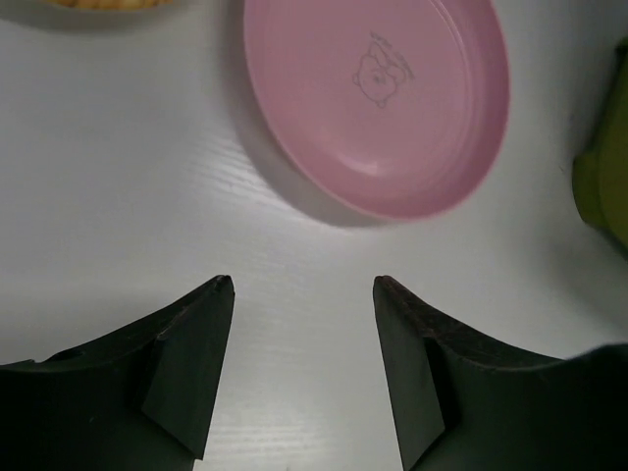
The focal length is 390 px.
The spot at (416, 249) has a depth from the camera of 27.2 centimetres.
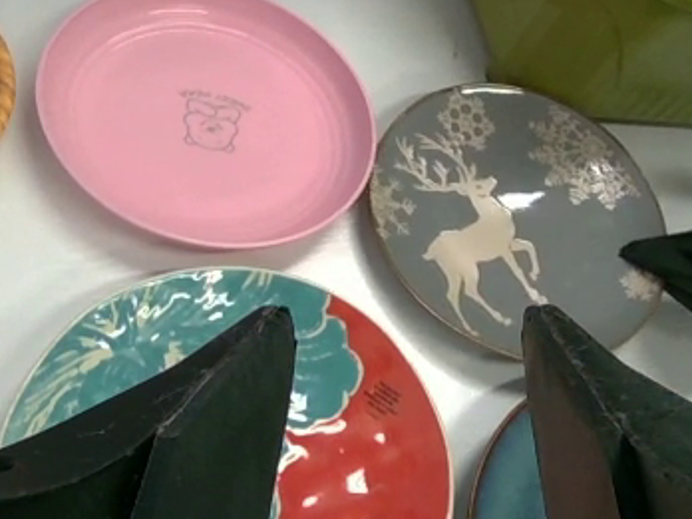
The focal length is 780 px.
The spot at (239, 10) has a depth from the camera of 52.4 centimetres.
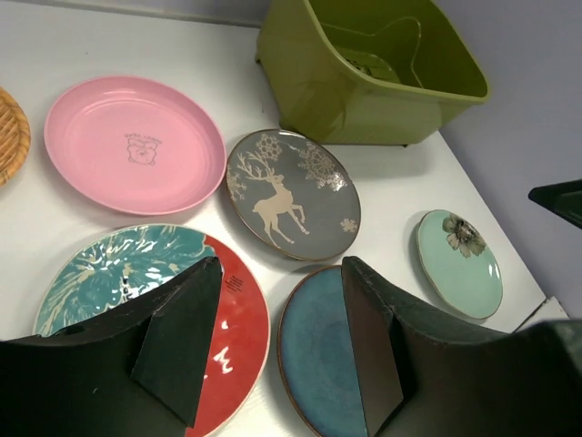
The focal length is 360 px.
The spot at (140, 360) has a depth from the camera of 7.3 centimetres.
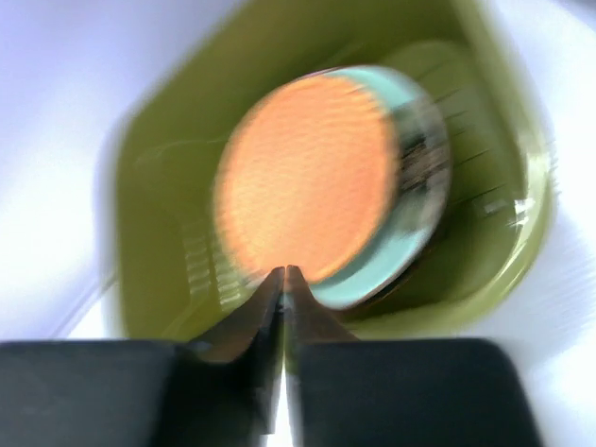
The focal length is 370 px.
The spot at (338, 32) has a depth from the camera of 35.4 centimetres.
